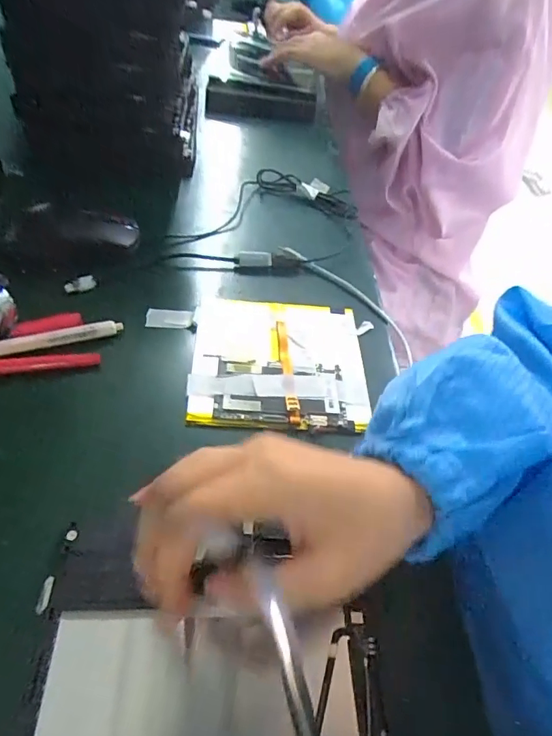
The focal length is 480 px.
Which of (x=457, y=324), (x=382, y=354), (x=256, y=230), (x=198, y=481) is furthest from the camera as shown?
(x=457, y=324)

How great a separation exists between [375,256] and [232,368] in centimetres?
53.2

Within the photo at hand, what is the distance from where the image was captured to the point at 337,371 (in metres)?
0.36

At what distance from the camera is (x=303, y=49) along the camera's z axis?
0.68 meters

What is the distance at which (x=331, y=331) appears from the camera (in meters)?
0.40

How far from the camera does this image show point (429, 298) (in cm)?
86.6

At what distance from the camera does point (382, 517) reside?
0.20 metres

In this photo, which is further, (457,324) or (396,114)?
(457,324)

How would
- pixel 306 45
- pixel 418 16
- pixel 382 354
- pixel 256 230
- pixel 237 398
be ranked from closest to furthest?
pixel 237 398 → pixel 382 354 → pixel 256 230 → pixel 418 16 → pixel 306 45

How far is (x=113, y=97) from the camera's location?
17.90 inches

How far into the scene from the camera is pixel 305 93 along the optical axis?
0.69m

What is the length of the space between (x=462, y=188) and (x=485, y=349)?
440 millimetres

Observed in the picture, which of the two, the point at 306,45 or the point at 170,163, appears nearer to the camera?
the point at 170,163

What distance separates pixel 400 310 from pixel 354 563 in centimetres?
70.2

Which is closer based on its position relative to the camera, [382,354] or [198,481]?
[198,481]

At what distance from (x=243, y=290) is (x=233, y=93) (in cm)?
39.0

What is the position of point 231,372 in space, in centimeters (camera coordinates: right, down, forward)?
(-3.2, 0.3, 34.7)

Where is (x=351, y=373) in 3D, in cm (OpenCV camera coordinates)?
(5.7, 0.4, 36.4)

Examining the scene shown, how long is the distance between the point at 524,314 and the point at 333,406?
0.469 ft

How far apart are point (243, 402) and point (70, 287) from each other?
18.1 cm

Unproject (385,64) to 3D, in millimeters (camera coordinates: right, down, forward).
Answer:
(150, -416, 657)

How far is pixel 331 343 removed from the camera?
15.10 inches

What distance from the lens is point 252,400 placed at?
33.2cm
